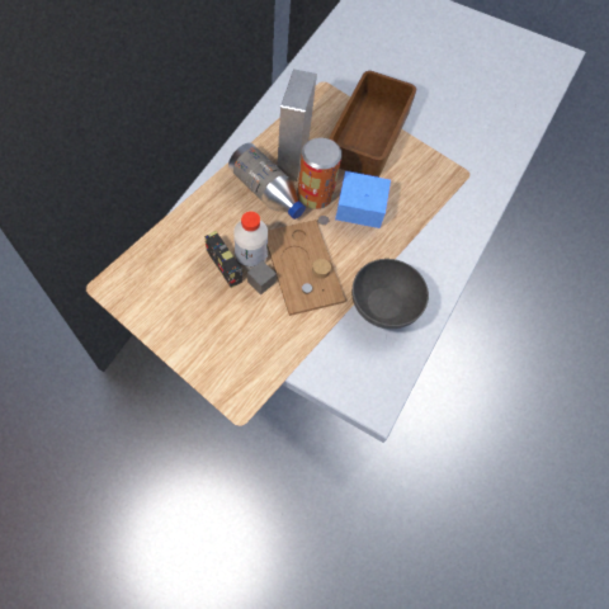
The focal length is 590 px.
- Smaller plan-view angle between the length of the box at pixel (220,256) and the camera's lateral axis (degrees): 57
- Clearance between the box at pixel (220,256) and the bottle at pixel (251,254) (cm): 1
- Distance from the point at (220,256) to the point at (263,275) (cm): 8
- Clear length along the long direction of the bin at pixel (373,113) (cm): 19
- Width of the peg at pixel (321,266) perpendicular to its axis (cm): 3
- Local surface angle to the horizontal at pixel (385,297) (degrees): 0
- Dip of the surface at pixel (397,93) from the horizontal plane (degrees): 90
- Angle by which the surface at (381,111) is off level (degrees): 0
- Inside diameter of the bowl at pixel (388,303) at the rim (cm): 12
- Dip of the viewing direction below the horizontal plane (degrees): 64
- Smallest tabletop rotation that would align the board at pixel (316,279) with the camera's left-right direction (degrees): 73
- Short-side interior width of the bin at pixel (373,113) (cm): 10
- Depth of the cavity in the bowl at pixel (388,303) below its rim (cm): 4
